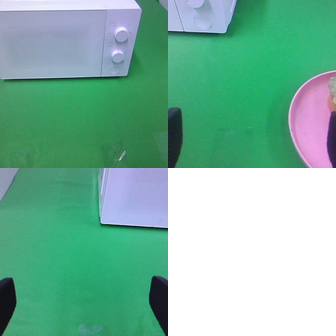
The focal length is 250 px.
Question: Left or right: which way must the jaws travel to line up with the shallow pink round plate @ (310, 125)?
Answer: Aligning the TCP with the shallow pink round plate @ (310, 125) requires a shift to the right.

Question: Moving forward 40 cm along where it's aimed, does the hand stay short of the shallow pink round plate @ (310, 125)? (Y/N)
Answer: N

